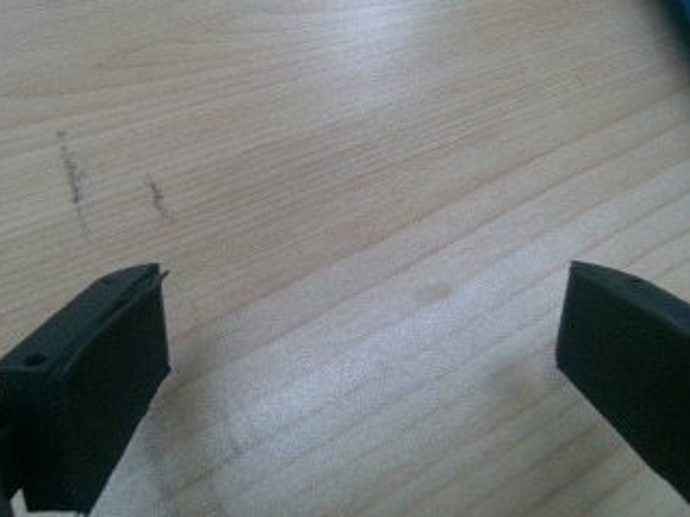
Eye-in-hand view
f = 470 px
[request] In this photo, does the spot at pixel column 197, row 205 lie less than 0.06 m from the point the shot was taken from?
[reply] nope
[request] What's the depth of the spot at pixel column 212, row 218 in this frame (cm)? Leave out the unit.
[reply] 12.7
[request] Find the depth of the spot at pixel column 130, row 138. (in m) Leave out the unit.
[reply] 0.139
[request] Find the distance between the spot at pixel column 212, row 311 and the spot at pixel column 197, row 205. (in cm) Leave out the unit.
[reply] 3.3
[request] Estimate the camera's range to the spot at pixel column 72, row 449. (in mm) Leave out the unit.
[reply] 60
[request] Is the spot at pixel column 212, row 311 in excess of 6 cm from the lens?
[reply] yep
